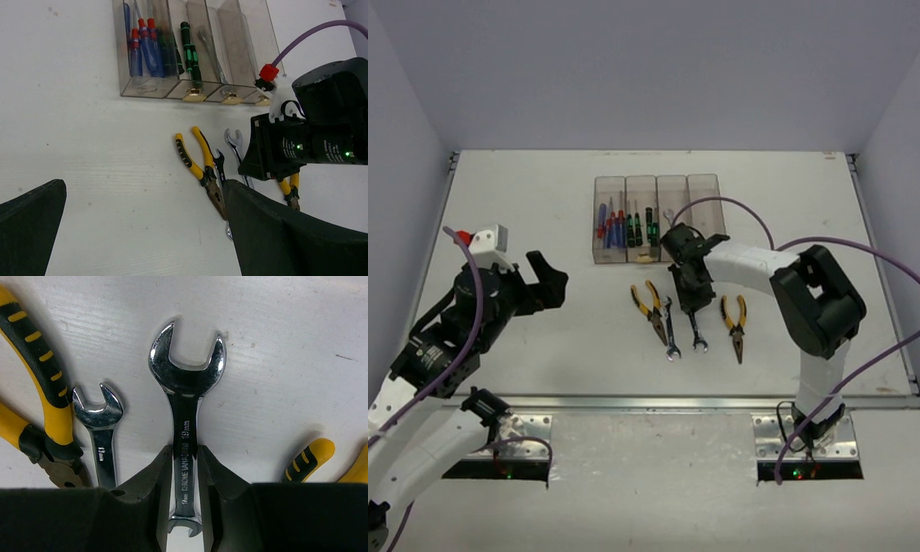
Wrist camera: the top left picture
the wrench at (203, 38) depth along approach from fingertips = 404 mm
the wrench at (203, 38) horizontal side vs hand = right
